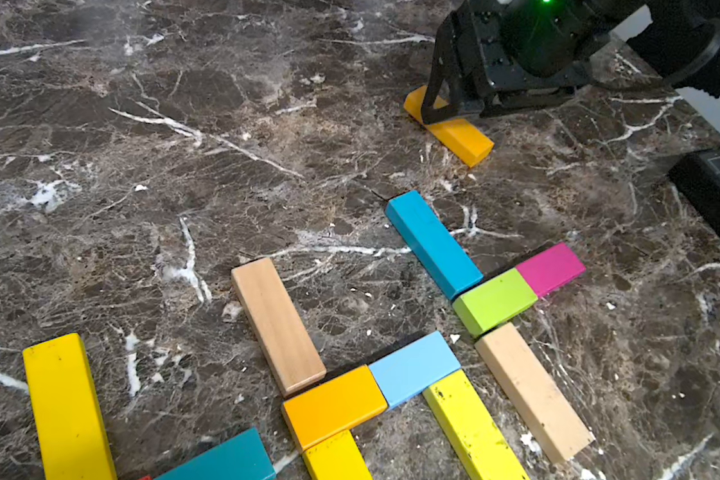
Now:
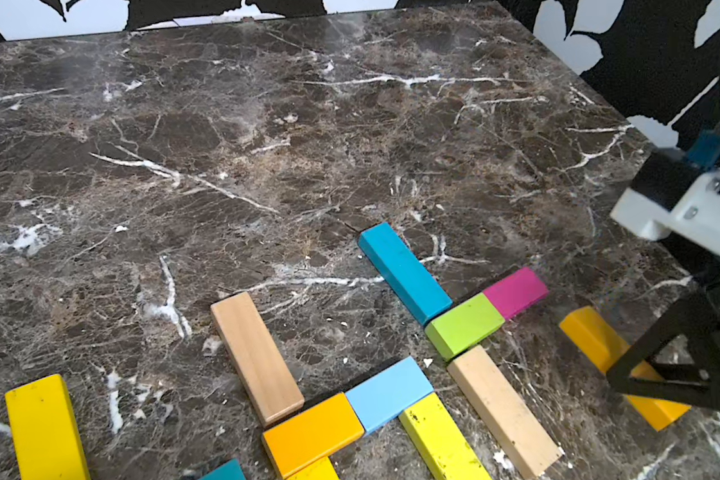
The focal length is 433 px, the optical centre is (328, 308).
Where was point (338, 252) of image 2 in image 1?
[364, 221]
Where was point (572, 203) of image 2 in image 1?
[613, 178]
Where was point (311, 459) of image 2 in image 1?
[332, 431]
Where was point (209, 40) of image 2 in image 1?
out of view
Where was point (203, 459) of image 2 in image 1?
[222, 426]
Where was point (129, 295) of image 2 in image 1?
[148, 256]
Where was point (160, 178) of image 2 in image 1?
[182, 137]
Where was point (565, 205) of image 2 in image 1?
[605, 180]
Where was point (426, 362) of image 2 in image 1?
[453, 338]
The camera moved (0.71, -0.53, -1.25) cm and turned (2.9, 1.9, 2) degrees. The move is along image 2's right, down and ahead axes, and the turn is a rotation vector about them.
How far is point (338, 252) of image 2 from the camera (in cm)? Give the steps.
Match in image 1: (364, 221)
Lens distortion: small
Corrected for the turn = (364, 221) rotated by (-2.9, -1.9, -2) degrees = (347, 243)
Disparity in x = 347 − 338 = 9 px, too small to triangulate
Depth by eye ≈ 37.1 cm
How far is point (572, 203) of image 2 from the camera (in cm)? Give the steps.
Match in image 1: (613, 178)
Lens distortion: small, but non-square pixels can throw off triangulation
Depth by eye ≈ 46.8 cm
